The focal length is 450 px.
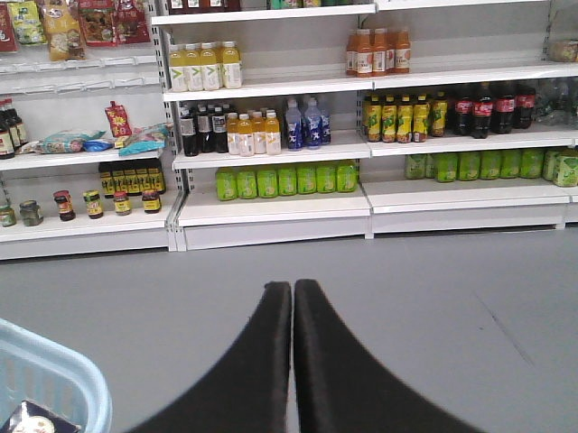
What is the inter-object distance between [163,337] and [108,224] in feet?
2.40

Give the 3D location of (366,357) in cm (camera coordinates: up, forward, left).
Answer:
(-2.8, 8.2, -1.4)

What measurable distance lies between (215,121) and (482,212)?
4.227 feet

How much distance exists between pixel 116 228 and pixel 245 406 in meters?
2.11

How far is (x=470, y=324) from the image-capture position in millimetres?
1525

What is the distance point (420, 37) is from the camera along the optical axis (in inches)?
83.38

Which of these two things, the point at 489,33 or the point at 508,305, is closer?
the point at 508,305

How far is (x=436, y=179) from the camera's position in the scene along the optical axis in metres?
2.26

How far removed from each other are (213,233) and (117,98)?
32.31 inches

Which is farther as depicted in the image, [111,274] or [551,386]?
[111,274]

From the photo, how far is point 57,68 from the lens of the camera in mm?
2105

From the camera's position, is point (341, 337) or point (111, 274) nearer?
point (341, 337)

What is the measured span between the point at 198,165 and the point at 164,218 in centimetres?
29.6

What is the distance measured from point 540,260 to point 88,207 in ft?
6.54

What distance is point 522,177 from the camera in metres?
2.24

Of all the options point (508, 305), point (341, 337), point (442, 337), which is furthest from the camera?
point (508, 305)

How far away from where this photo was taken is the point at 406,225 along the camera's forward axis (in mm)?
2074

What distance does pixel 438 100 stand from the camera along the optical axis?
2.04 metres

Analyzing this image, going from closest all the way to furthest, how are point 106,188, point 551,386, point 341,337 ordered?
point 341,337
point 551,386
point 106,188

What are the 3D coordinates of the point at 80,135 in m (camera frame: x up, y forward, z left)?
(0.311, 2.097, 0.962)

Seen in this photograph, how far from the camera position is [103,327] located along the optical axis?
1623mm

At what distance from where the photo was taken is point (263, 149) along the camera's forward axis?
200.9 centimetres

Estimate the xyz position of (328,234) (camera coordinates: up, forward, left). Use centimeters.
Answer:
(-15.3, 208.9, -19.1)
